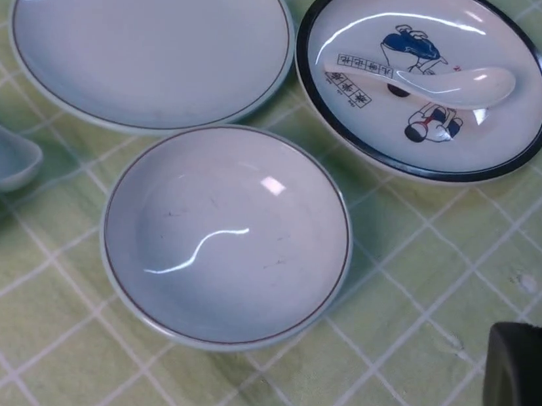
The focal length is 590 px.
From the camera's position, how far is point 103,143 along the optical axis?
372 mm

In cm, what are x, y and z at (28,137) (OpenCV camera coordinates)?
(-14.4, -3.9, 36.7)

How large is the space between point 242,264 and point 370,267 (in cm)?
7.7

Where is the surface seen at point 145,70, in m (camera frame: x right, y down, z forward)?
(-0.081, -0.087, 0.395)

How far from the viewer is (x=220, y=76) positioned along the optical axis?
0.40 meters

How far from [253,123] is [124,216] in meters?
0.11

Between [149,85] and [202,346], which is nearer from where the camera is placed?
[202,346]

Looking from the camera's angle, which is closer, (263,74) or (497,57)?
(263,74)

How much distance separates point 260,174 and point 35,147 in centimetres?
12.6

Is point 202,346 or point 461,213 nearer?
point 202,346

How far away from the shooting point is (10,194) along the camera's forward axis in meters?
0.35

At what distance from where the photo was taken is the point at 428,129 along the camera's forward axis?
16.06 inches

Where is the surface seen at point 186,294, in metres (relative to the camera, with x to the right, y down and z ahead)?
(-0.046, 0.050, 0.329)

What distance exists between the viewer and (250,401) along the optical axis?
12.11 inches

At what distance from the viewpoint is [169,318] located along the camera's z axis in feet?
0.98

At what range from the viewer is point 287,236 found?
35.7cm

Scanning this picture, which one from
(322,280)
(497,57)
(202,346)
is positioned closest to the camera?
(202,346)

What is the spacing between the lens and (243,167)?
1.159 ft

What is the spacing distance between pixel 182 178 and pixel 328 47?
6.06 inches

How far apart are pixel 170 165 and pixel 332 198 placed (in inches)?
3.76

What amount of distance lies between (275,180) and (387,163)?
73 mm

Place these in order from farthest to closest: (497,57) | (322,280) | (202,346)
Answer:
1. (497,57)
2. (322,280)
3. (202,346)

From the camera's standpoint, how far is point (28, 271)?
32.6 centimetres
